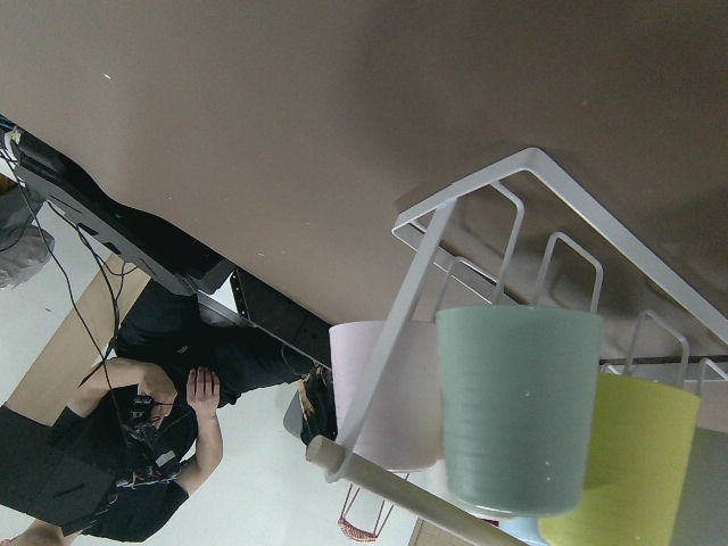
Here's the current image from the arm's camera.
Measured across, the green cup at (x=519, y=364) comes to 6 centimeters.
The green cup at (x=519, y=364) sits 21 centimeters from the camera.
